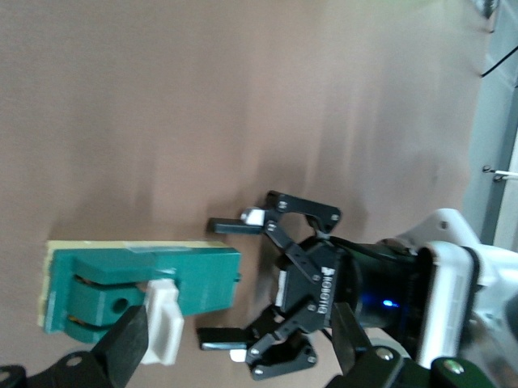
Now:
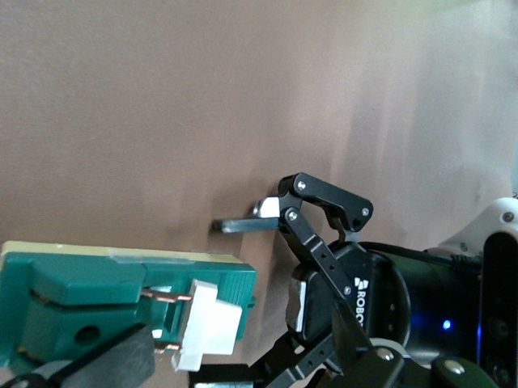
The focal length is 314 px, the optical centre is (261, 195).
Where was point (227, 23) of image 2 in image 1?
[209, 50]
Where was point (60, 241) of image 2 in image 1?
[87, 238]
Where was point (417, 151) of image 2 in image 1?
[379, 142]
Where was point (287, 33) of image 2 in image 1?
[261, 52]
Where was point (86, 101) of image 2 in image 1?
[100, 126]
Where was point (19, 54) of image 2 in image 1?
[48, 95]
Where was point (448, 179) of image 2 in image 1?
[409, 164]
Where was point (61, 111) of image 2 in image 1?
[82, 136]
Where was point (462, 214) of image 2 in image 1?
[422, 194]
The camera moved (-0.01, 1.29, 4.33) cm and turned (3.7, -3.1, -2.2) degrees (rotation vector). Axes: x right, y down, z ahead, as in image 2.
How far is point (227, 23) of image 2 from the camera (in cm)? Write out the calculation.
Same point in image 1: (209, 50)
Lens distortion: small
With the camera's turn undone = (209, 50) rotated by (-3.7, 3.1, 2.2) degrees = (232, 73)
Disparity in y = 73 - 23 = 50 px
Pixels from centre = 73 - 195 = -122 px
Depth = (focal length * move down - pixels from centre * move ahead) / disparity = (314 * 1.29 - (-122) * 4.33) / 50 = (405.06 - (-528.26)) / 50 = 933.32 / 50 = 18.7 cm
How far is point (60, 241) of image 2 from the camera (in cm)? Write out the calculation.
Same point in image 1: (87, 238)
Lens distortion: small
With the camera's turn undone = (87, 238) rotated by (-3.7, 3.1, 2.2) degrees = (105, 251)
Disparity in x = 105 - 60 = 45 px
Pixels from centre = 105 - 261 = -156 px
Depth = (focal length * move right - pixels from centre * move ahead) / disparity = (314 * (-0.01) - (-156) * 4.33) / 45 = (-3.14 - (-675.48)) / 45 = 672.34 / 45 = 14.9 cm
